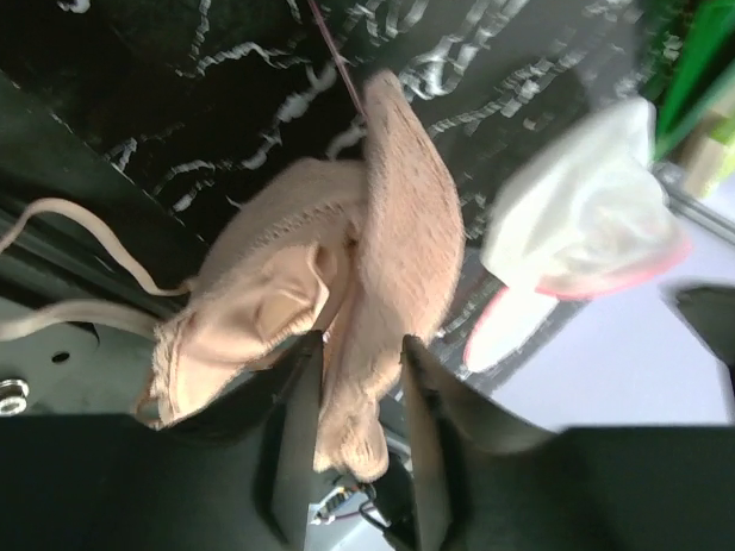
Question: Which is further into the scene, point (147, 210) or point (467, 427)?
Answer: The more distant is point (147, 210).

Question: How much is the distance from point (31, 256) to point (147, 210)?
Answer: Around 4.0 cm, point to point.

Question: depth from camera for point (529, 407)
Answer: Around 88.2 cm.

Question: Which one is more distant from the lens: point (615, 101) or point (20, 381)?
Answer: It's point (615, 101).

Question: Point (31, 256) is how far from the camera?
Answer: Roughly 15.7 cm from the viewpoint.

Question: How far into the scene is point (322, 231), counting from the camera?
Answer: I'd say 15.6 cm.

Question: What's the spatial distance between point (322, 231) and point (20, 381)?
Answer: ~13.6 cm

